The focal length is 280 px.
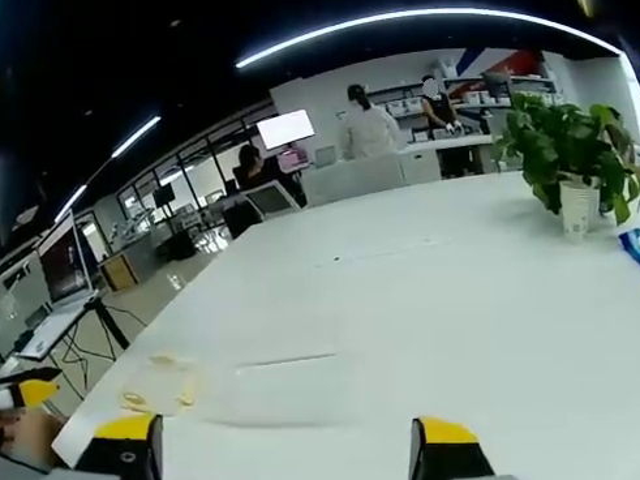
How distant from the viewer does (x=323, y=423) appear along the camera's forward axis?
0.792 feet

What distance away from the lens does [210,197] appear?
479.9 centimetres

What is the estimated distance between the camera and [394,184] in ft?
3.816

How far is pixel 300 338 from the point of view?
394 mm

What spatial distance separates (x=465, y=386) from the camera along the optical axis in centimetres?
23.0

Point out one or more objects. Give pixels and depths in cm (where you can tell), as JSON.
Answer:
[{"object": "white table", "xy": [490, 305], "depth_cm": 32.9}, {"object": "clear box", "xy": [290, 390]}]

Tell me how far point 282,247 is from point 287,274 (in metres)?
0.225

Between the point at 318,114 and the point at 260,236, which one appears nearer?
the point at 260,236

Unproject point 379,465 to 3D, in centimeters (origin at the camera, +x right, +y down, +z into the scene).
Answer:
(6.2, 19.4, 18.0)

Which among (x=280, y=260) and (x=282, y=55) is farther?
(x=282, y=55)

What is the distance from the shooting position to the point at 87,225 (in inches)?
154.32

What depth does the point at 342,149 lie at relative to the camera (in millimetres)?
2506

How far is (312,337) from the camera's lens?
0.389 m

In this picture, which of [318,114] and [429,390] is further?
[318,114]

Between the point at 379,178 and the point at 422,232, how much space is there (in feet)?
1.970

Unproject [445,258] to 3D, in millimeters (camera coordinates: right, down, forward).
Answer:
(239, 28, 487)

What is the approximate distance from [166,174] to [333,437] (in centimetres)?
558.2

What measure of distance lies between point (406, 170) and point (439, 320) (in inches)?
37.85
